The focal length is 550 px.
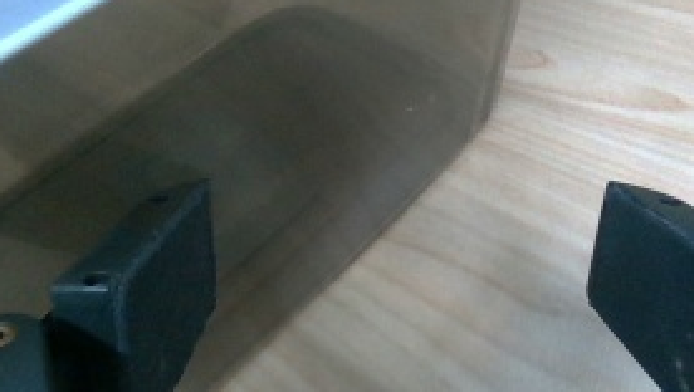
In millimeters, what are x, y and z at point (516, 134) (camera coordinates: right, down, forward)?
(59, -22, 190)

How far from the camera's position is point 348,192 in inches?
5.86

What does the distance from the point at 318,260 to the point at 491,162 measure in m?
0.07

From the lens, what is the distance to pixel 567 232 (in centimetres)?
16.5

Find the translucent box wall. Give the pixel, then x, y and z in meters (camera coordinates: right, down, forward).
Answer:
(232,116), at (-0.018, -0.013, 0.088)

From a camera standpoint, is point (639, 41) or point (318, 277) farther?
point (639, 41)

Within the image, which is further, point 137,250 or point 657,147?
point 657,147

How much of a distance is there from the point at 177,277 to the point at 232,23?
0.04 metres

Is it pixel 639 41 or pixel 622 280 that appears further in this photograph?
pixel 639 41

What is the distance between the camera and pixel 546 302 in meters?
0.15

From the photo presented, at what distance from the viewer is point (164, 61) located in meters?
0.07

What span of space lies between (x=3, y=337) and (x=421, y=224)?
0.13 m

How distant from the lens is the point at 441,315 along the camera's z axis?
0.507ft

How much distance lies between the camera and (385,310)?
15.8 centimetres

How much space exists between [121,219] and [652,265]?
81mm

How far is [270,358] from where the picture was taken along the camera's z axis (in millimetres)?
154

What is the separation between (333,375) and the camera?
149 mm

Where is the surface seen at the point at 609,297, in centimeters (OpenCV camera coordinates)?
(4.7, 1.8, 9.7)
